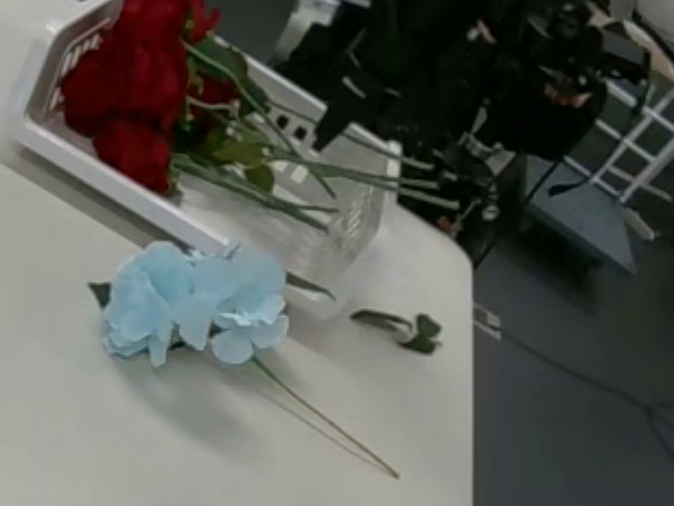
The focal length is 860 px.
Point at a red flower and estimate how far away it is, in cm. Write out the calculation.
Location: (138, 152)
Endpoints: (103, 129), (170, 171)
Apparent size = sqrt((170 - 103)^2 + (171 - 129)^2) = 79 px
Physical size ≈ 7.6 cm
Depth = focal length * physical size / apparent size = 860 * 7.6 / 79 = 82.7 cm
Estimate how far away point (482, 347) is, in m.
2.733
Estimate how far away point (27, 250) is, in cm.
71.3
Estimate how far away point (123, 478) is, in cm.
58.5
